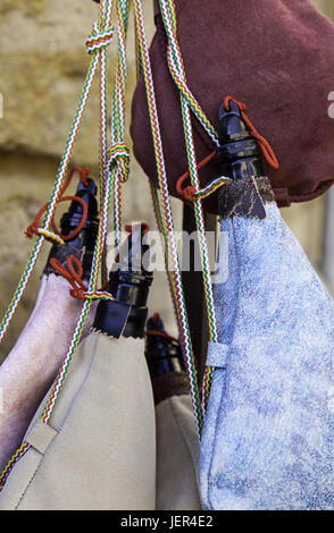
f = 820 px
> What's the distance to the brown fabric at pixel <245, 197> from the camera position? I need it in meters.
0.568 m.
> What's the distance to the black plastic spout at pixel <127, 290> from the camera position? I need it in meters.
0.585 m.
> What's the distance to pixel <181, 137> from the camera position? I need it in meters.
0.609 m.
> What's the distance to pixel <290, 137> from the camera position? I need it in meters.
0.592 m.
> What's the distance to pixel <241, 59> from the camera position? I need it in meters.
0.587 m.
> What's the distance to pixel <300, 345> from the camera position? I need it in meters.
0.542 m.
